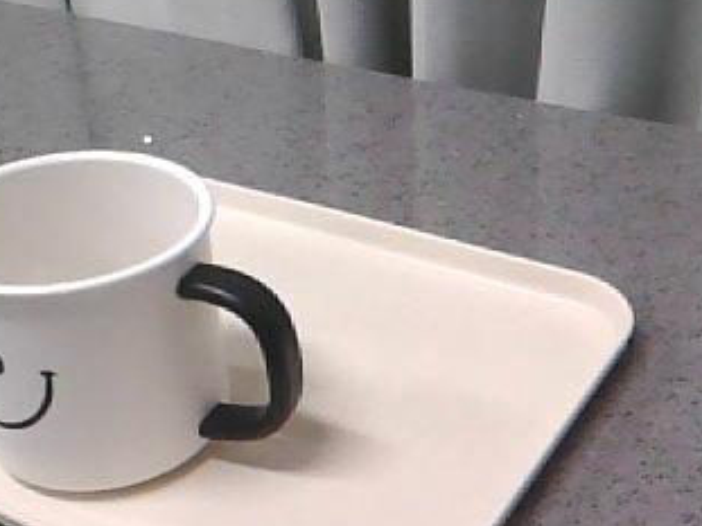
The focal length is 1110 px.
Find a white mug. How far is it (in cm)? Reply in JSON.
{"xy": [77, 287], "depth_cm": 32.2}
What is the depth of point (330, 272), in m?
0.496
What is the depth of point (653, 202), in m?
0.546
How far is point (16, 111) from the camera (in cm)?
65.1
